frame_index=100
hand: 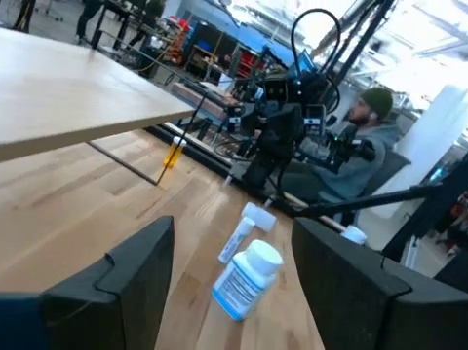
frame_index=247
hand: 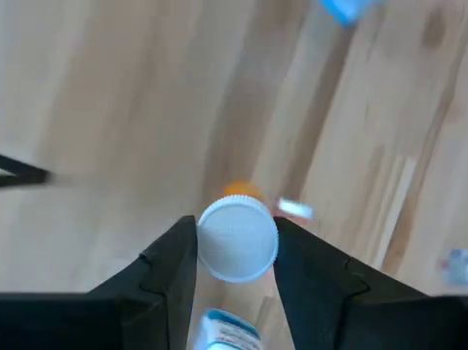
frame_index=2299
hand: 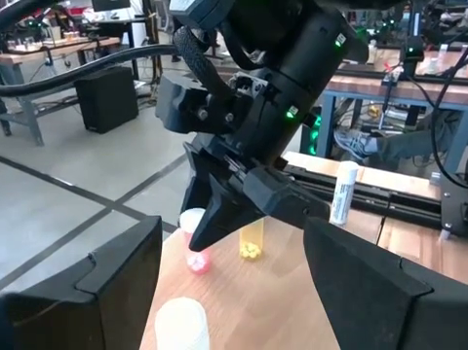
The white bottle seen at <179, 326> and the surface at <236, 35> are twenty-one centimetres apart.
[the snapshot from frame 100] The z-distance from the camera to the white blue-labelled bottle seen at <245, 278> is thirty-four centimetres.
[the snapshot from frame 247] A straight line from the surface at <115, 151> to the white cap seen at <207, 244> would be nineteen centimetres long.
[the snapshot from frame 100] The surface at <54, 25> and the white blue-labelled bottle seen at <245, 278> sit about four hundred thirty-one centimetres from each other.
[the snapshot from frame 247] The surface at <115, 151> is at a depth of twenty-six centimetres.
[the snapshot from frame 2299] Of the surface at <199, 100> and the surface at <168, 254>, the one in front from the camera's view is the surface at <199, 100>.
